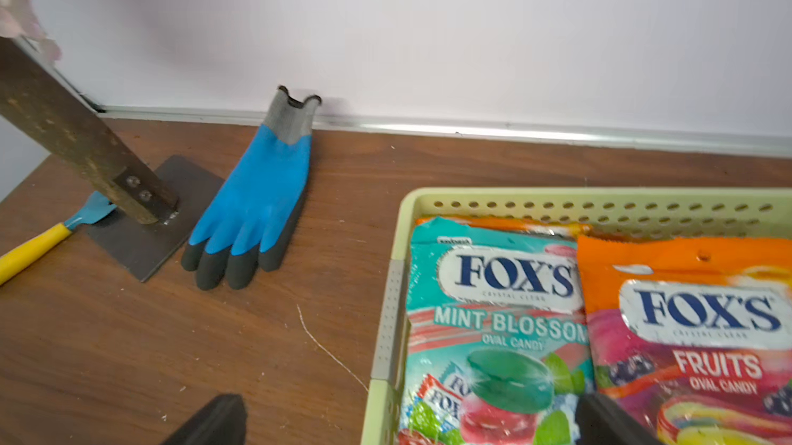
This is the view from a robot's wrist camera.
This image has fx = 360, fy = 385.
Still short of the packet at (497,373) after the jaws advance 4.9 cm straight ahead?
yes
so is the packet at (497,373) left of the tool tip or what
no
Which way, and how far, should the hand shift sideways to be centered on the basket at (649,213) (centimeters)?
20 cm to the right
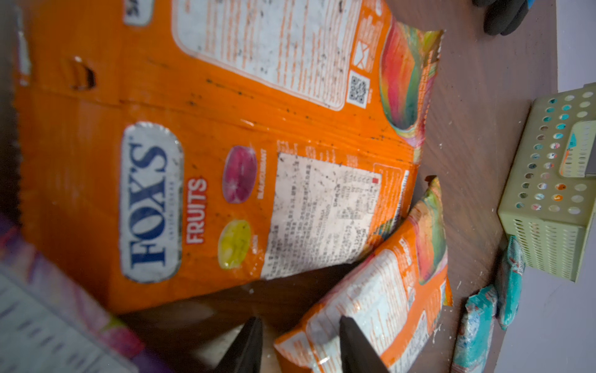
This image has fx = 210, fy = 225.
Still short of the basket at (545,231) after the jaws advance 40 cm straight ahead?
no
so is the basket left of the tool tip or what
no
Which way, and how far, should the hand shift sideways to be centered on the orange packet at (394,294) (centimeters)?
5 cm to the right
